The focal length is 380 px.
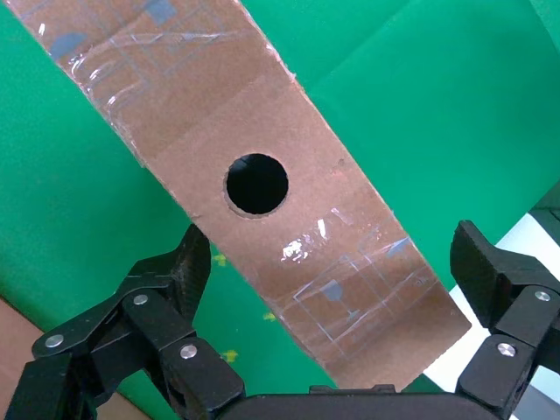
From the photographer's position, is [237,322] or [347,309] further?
[237,322]

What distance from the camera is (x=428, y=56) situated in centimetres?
37.2

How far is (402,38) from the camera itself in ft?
1.188

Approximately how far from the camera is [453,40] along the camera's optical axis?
37.5cm

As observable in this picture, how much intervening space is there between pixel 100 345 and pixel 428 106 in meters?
0.373

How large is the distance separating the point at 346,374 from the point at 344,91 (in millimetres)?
288

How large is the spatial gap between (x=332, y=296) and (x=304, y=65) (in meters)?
0.272

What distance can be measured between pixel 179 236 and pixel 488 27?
37.6 cm

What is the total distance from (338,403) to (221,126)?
81mm

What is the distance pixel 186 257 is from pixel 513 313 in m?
0.101

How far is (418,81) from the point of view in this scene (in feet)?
1.228

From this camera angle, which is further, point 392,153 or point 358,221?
point 392,153

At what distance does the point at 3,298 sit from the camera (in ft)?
1.074

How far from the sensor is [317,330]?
126 mm

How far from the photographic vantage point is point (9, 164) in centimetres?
30.8

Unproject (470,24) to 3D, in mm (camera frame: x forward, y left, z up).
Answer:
(376, -195, 189)

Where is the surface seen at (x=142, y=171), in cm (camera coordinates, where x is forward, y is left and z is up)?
(33.1, 11.6, 3.2)

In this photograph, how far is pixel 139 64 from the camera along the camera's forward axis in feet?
0.360

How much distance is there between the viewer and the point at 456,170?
1.325ft

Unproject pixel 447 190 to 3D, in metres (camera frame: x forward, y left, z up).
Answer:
(0.406, -0.184, 0.022)
